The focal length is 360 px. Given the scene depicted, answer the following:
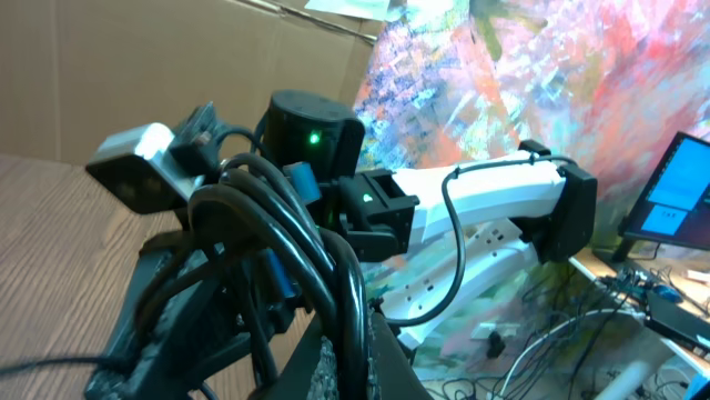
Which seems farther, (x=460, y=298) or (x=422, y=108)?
(x=422, y=108)

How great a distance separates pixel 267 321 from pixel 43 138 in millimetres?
836

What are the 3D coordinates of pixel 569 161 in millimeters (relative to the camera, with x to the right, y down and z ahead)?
(250, -46, 420)

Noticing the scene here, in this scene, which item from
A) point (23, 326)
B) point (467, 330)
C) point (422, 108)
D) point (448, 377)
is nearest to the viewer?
point (23, 326)

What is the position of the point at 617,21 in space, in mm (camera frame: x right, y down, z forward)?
(711, -487, 972)

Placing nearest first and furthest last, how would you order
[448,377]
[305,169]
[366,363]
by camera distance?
[366,363], [305,169], [448,377]

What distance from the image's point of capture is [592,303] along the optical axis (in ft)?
4.14

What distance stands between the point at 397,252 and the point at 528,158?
0.20m

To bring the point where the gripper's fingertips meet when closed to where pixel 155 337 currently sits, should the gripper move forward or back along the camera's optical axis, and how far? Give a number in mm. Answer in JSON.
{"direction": "forward", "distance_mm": 60}

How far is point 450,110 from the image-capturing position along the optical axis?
0.99 metres

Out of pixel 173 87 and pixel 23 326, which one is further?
pixel 173 87

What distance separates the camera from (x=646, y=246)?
4.580ft

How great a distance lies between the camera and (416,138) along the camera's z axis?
100.7 centimetres

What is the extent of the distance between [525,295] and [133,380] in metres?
1.62

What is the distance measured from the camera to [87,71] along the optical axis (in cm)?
70.0

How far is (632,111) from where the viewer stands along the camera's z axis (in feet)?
3.80

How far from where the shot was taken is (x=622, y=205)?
4.609ft

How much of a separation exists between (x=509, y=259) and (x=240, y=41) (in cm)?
66.0

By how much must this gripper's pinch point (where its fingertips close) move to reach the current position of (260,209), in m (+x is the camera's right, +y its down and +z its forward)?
(-0.022, -0.032, -0.009)

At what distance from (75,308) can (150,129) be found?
48.0 centimetres

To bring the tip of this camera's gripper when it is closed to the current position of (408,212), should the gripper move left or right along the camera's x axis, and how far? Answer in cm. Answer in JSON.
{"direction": "right", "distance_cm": 4.6}

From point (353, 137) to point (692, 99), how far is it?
1.48m

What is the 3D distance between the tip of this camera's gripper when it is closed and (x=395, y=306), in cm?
37.4

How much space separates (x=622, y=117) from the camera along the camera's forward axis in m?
1.16

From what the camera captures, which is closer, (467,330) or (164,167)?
(164,167)

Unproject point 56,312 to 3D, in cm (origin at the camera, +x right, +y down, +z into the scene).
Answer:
(-41.6, 15.5, 49.4)

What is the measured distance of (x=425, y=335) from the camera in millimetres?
442
